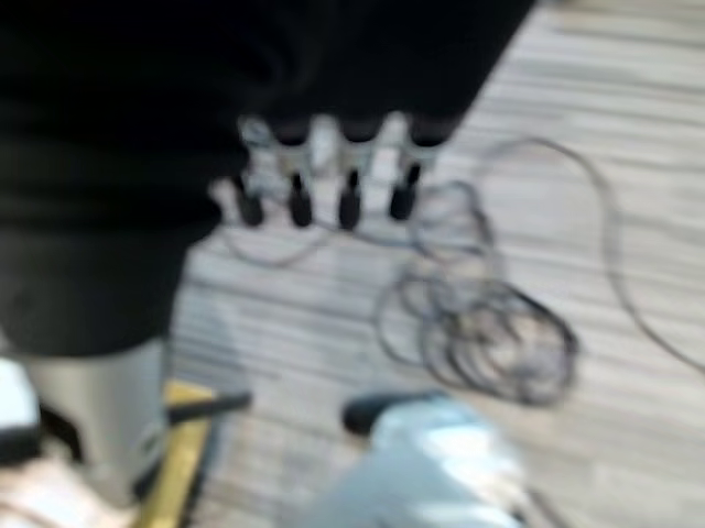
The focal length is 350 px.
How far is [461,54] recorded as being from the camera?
74 mm

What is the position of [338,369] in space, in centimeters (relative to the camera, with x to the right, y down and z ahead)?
(0.5, 16.0, 63.2)

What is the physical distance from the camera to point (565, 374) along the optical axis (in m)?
0.581

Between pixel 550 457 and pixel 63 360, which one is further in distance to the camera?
pixel 550 457

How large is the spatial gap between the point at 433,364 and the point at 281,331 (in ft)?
0.934

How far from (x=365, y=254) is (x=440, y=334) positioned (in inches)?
8.00

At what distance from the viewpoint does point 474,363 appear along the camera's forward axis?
0.605m

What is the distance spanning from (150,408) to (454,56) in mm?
214

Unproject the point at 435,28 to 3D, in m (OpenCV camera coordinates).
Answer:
(0.020, -0.051, 0.070)

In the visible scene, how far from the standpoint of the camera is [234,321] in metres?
0.683

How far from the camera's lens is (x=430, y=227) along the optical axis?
2.193 feet

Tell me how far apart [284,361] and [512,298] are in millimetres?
427

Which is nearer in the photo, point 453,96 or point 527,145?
point 453,96

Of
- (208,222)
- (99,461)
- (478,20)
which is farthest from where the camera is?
(99,461)

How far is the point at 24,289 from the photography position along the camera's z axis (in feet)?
0.377

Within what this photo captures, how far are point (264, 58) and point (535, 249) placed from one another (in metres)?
0.687

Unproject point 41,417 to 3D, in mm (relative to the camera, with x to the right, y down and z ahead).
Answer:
(-158, 73, 186)

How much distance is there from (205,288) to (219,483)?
35.7cm

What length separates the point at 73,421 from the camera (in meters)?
0.180

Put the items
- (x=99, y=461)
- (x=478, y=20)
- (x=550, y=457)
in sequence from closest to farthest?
(x=478, y=20)
(x=99, y=461)
(x=550, y=457)

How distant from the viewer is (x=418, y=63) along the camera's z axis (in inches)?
2.91

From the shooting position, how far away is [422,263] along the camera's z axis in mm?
655

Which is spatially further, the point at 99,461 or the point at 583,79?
the point at 583,79
